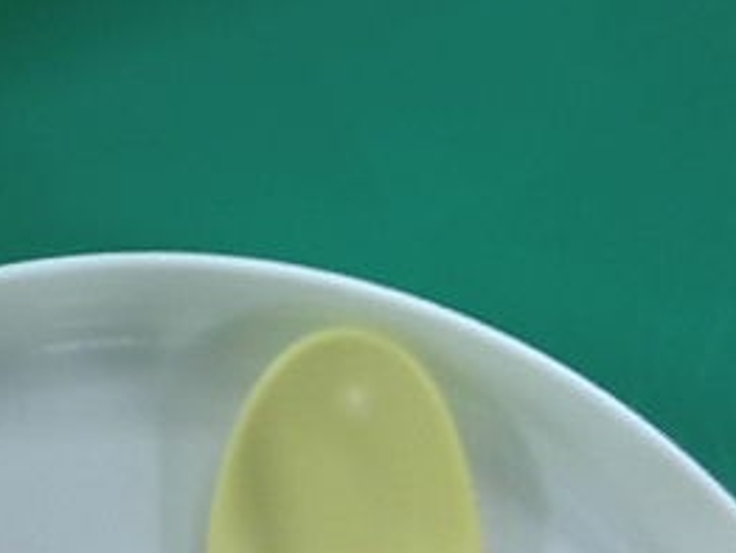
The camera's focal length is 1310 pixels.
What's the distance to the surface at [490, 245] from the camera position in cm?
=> Roughly 17.3 centimetres
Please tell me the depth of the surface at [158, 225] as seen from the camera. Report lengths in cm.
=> Roughly 16.7 centimetres
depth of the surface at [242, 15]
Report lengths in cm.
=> Roughly 16.8 centimetres
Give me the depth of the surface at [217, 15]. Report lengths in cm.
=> Roughly 16.8 centimetres
